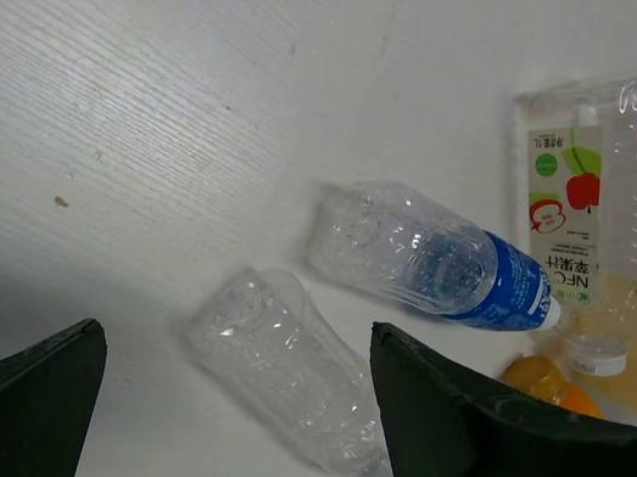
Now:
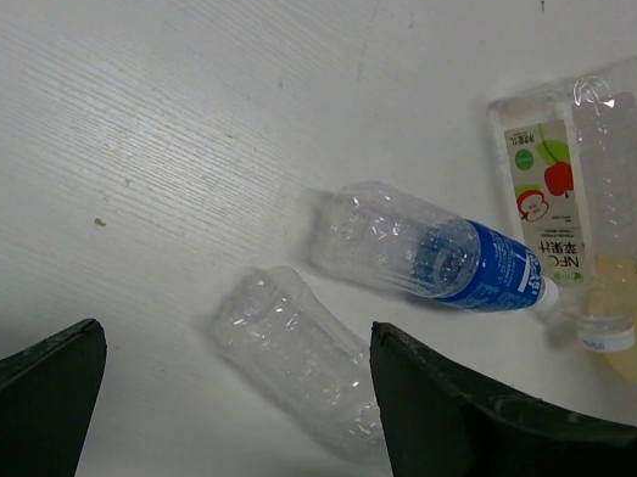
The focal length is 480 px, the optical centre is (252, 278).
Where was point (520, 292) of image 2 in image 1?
[529, 315]
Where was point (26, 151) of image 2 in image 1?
out of view
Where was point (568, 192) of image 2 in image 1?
[591, 207]
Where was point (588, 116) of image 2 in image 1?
[630, 126]
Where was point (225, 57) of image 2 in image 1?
[231, 9]
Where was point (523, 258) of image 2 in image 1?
[536, 278]
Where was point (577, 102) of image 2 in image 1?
[622, 109]
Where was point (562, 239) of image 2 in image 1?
[574, 256]
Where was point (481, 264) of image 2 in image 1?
[496, 284]
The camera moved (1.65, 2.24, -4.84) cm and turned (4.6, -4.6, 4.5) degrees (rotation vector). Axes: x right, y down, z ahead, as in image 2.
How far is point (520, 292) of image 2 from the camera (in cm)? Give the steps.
Same point in image 1: (529, 315)
Lens distortion: small
Without the rotation = (529, 315) rotated by (-4.6, 4.6, -4.5) degrees = (589, 332)
Parallax in x = 589 - 520 = 69 px
Pixels from centre = 589 - 252 = 337 px
Depth = (focal length × move right - pixels from centre × move ahead) / parallax = (480 × 1.65 - 337 × (-4.84)) / 69 = (792 - (-1631.08)) / 69 = 2423.08 / 69 = 35.1 cm
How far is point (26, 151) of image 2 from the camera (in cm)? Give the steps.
Same point in image 1: out of view, so can't triangulate
Estimated depth ≈ 27.6 cm
